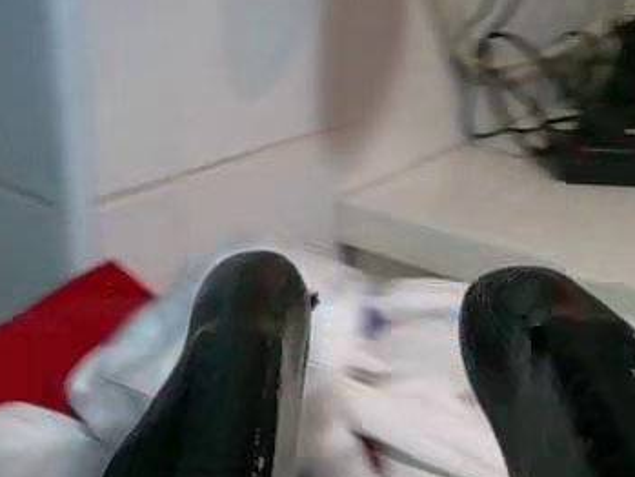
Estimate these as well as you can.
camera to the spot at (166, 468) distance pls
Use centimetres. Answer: 6.1
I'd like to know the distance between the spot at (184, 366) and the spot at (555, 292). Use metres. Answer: 0.044
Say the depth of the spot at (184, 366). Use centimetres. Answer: 7.2
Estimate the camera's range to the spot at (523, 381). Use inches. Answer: 3.2
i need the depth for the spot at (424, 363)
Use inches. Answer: 7.8
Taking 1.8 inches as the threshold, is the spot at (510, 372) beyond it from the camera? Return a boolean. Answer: True
